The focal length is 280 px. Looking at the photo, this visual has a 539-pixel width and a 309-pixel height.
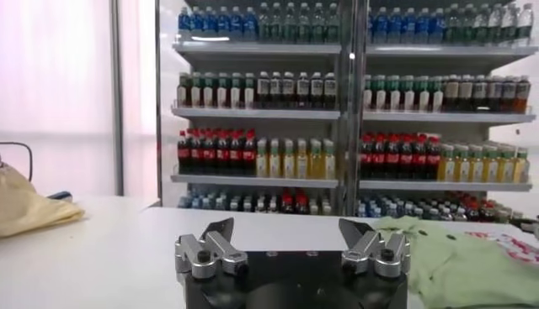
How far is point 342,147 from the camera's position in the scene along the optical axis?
55.51 inches

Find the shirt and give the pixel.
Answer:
(459, 261)

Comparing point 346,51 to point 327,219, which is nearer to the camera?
point 327,219

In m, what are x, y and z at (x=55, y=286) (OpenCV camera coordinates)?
(-0.289, 0.173, 0.366)

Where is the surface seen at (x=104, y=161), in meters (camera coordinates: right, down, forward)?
(-1.298, 0.035, 2.133)

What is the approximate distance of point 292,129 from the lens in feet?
5.75

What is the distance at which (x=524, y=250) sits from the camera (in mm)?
496

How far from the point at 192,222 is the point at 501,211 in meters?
1.61

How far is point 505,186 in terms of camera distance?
4.595 ft

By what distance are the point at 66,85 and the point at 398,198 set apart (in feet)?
7.90

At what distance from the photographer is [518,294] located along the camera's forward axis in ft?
1.17

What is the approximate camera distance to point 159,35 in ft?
4.39

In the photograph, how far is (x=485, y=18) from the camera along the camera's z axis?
55.99 inches

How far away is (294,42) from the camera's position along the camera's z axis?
152.0 centimetres

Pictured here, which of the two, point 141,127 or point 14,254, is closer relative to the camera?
point 14,254

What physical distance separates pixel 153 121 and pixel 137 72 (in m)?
0.40

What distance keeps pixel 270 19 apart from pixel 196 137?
0.76m

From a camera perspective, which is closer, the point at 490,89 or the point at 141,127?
the point at 490,89
